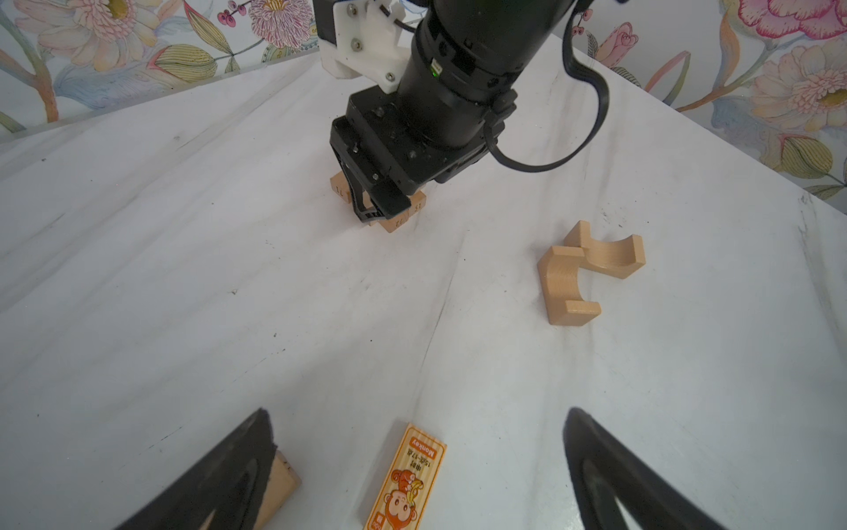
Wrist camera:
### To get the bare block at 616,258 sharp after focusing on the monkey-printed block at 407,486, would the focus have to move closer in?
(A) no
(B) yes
(A)

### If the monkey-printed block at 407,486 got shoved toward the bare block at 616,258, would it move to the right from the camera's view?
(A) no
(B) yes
(B)

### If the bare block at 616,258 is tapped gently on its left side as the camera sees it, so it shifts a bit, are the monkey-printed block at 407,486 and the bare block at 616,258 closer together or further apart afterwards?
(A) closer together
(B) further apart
(B)

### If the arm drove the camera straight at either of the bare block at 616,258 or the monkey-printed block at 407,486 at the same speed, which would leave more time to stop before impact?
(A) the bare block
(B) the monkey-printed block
(A)

